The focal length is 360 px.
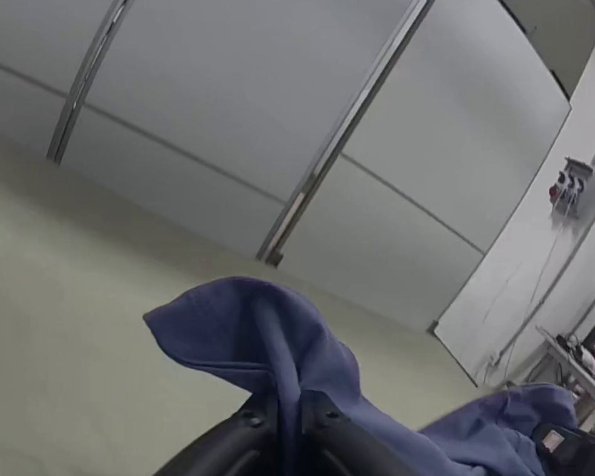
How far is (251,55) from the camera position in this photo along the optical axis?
1.224 metres

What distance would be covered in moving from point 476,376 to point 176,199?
230.7 cm

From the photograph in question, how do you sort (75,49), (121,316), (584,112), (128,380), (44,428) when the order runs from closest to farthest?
(44,428) < (128,380) < (121,316) < (75,49) < (584,112)

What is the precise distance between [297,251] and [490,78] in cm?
128.8

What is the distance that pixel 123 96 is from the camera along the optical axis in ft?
3.822

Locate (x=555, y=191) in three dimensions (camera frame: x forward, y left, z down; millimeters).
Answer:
(2131, -1871, -341)

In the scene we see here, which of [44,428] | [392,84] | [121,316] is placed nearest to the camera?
[44,428]

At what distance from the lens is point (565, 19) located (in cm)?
455.3

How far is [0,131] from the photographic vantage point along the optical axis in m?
1.057

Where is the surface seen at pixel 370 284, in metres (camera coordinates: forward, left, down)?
(1.803, -0.381, 0.239)

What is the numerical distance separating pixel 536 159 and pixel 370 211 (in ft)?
3.714

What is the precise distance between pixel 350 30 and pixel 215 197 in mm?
878

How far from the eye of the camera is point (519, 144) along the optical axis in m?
1.687

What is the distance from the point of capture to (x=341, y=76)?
1.340 m

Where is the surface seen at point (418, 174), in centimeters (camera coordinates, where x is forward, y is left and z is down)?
(160.6, -57.3, -30.0)

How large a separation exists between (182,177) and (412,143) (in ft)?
3.344

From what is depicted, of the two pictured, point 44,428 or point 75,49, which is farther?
point 75,49

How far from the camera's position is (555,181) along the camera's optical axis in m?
2.221

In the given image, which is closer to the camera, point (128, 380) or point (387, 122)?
point (128, 380)

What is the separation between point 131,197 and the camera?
133.3 cm

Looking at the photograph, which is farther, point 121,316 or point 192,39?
point 192,39

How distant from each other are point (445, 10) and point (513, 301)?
1942 mm

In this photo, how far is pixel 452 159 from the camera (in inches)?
63.62
